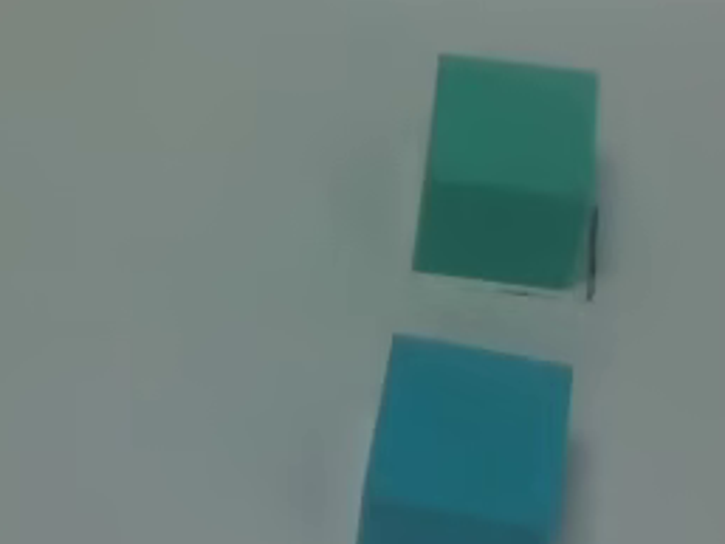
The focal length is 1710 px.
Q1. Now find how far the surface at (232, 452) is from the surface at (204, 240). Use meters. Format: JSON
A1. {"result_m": 0.063}

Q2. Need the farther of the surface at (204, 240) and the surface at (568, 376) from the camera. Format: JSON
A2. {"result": "surface at (204, 240)"}

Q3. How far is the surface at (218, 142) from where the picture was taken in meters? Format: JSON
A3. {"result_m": 0.457}

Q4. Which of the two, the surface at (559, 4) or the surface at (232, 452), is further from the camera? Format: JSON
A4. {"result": "surface at (559, 4)"}

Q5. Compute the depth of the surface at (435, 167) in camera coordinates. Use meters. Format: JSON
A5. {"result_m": 0.411}

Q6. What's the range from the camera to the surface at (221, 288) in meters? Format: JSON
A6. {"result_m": 0.428}

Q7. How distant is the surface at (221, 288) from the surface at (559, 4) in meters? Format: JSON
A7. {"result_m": 0.142}

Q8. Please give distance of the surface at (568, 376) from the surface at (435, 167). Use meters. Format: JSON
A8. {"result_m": 0.065}

